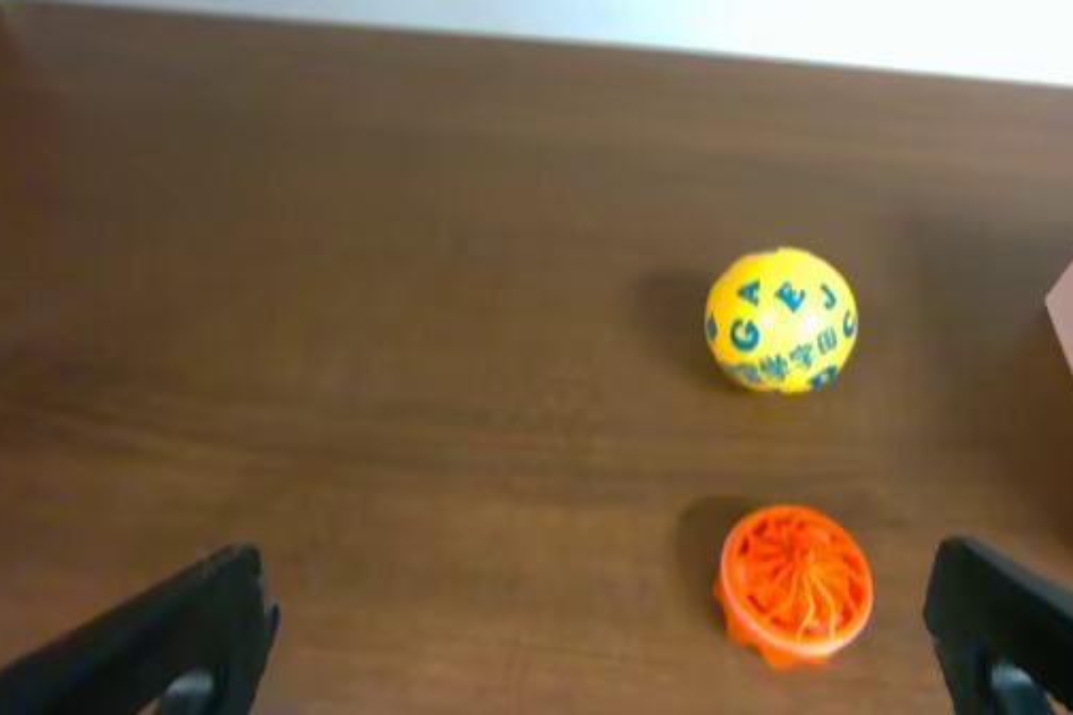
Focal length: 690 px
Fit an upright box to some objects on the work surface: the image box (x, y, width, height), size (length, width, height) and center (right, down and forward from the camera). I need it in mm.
- yellow ball: [705, 247, 153, 147]; [61, 41, 65]; [102, -5, 292] mm

